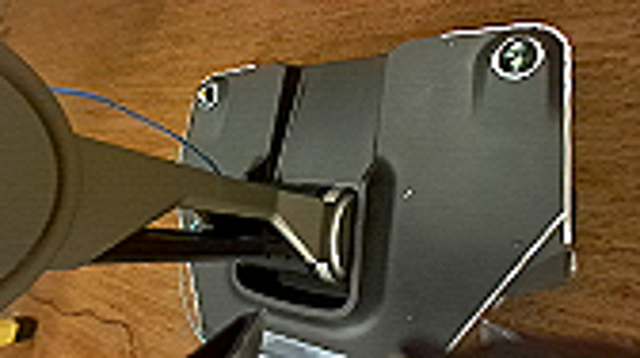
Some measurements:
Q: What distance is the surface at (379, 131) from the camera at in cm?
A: 49.8 cm
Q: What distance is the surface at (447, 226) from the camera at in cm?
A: 42.9 cm
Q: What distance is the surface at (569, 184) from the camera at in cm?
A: 38.1 cm
